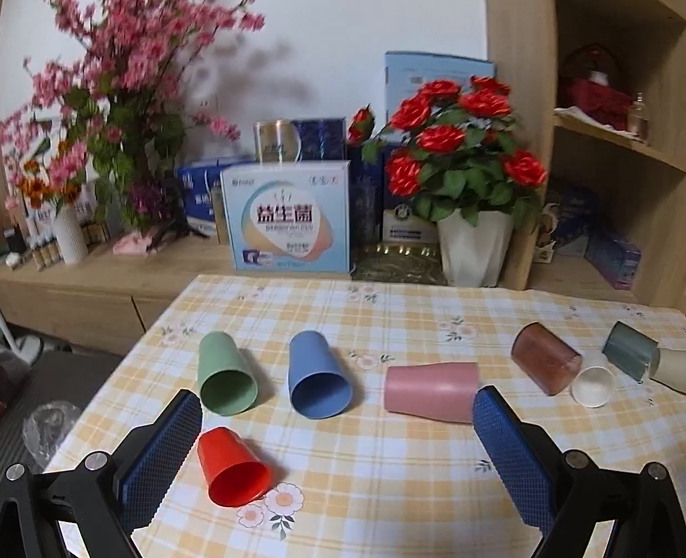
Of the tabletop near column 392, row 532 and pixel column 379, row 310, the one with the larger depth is pixel column 379, row 310.
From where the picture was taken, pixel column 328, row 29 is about 71.0 centimetres away.
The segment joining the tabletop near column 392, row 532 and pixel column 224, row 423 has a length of 22.7 centimetres.
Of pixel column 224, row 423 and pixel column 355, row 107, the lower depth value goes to pixel column 224, row 423.
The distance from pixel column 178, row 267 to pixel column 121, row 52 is 62.2 centimetres.
